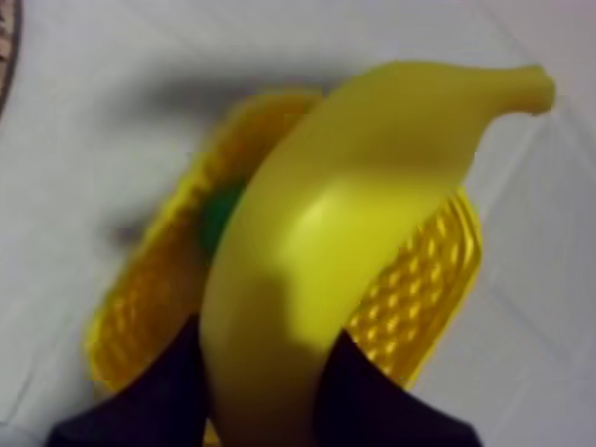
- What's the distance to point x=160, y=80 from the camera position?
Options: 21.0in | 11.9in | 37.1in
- 11.9in
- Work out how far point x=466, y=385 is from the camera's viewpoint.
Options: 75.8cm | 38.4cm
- 38.4cm
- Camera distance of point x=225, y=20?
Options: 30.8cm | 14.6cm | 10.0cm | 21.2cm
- 30.8cm
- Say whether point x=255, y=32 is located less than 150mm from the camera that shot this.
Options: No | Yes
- No
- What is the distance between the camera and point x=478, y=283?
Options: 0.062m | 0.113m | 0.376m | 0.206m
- 0.376m
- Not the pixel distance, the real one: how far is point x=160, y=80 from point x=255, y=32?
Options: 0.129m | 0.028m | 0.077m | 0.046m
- 0.077m
